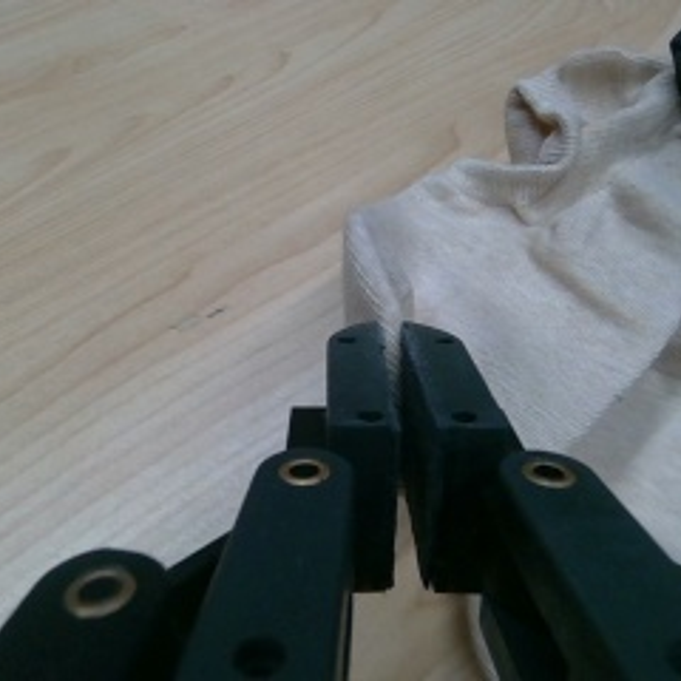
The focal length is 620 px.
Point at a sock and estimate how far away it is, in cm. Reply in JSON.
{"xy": [543, 251], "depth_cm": 16.8}
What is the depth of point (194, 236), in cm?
22.5
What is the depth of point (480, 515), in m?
0.078
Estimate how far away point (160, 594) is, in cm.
5.8
